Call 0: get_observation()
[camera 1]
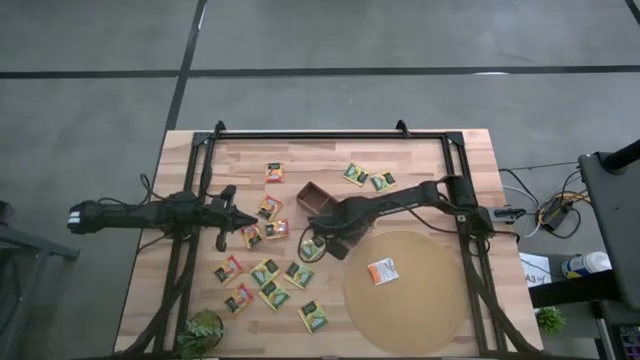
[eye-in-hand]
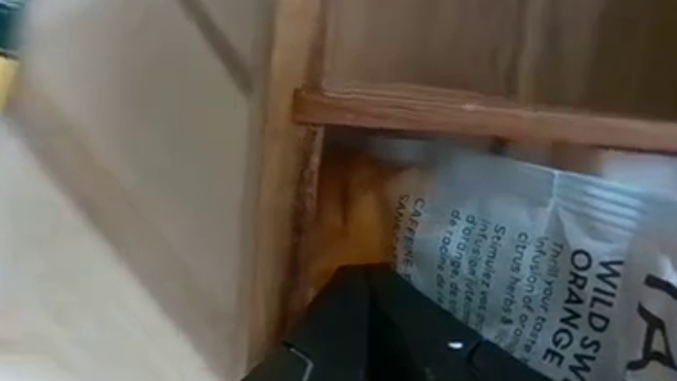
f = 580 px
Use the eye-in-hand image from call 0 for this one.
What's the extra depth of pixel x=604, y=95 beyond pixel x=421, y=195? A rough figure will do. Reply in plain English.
Pixel x=604, y=95 is farther by 0.03 m.

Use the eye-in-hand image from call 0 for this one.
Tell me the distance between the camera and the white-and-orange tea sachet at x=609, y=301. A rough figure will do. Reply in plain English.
The depth is 0.09 m.

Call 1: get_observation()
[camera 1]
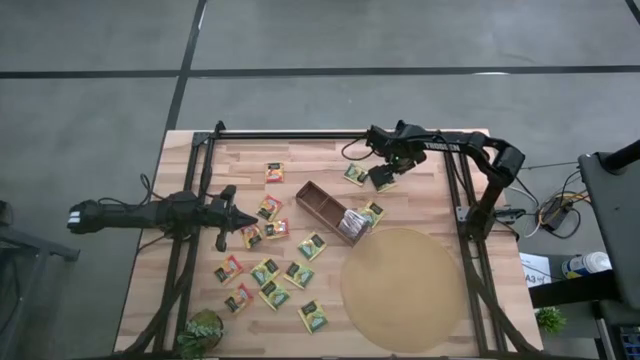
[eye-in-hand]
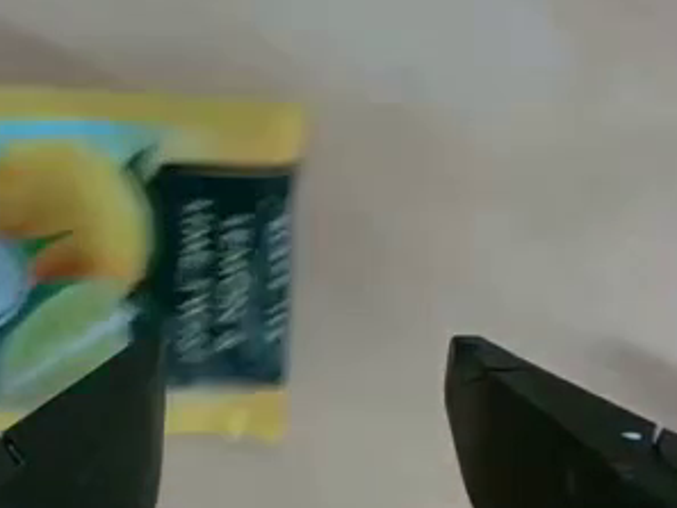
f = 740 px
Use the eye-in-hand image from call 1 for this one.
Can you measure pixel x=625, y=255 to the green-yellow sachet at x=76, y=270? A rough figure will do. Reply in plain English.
0.11 m

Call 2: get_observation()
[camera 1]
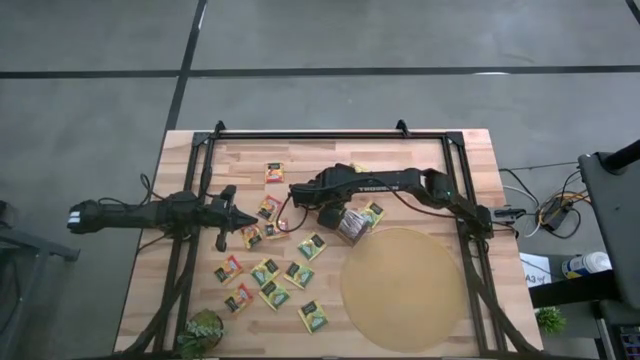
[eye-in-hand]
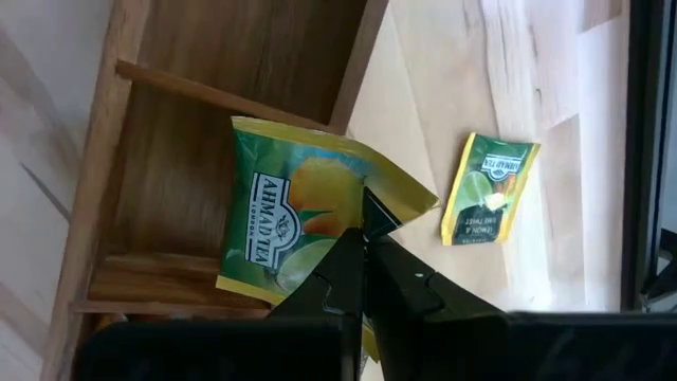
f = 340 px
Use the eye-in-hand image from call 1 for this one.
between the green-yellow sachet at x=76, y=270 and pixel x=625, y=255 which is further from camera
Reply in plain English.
Looks like pixel x=625, y=255.

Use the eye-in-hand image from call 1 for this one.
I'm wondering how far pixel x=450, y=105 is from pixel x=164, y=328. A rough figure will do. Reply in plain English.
Approximately 0.07 m.

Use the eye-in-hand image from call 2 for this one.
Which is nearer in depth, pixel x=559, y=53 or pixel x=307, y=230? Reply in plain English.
It looks like pixel x=307, y=230 is nearer.

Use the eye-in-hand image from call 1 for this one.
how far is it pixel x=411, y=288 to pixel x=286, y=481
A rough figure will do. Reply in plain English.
About 0.05 m apart.

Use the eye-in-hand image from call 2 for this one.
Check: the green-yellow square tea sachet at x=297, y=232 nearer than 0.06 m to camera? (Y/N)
N

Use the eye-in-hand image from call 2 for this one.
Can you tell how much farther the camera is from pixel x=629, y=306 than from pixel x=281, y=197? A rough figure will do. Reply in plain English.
by 0.24 m

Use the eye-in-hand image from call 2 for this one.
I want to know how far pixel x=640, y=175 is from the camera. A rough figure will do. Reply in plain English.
I'd say 0.29 m.

